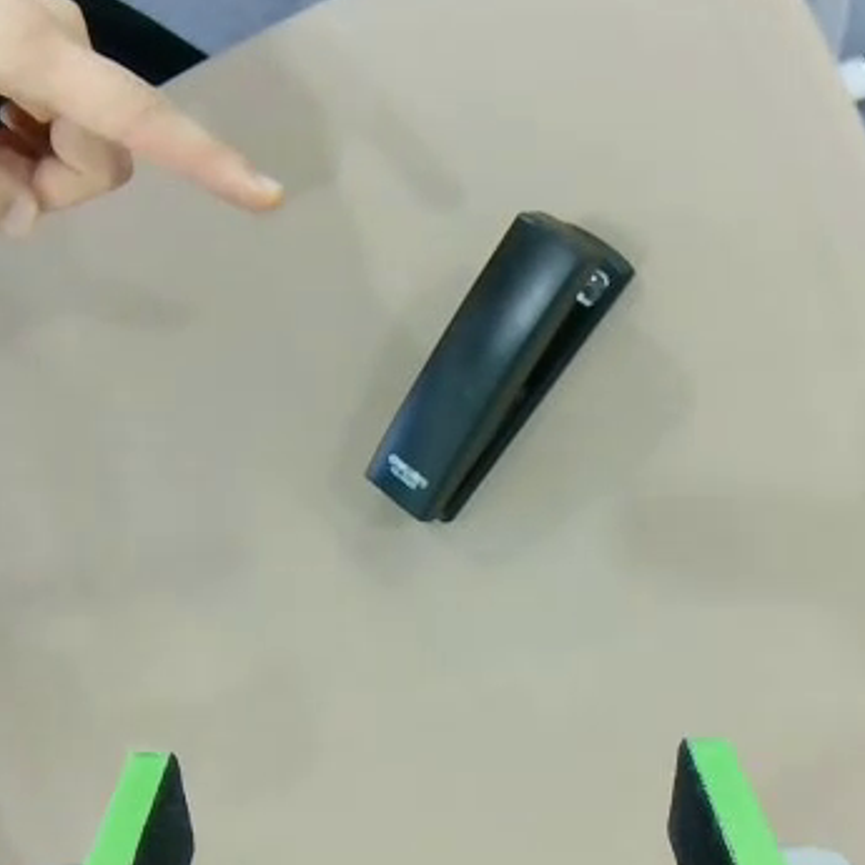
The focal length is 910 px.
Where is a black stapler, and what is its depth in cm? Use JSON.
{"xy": [552, 277], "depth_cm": 27.4}
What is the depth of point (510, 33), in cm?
32.8
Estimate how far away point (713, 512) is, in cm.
31.6
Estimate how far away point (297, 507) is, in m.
0.370
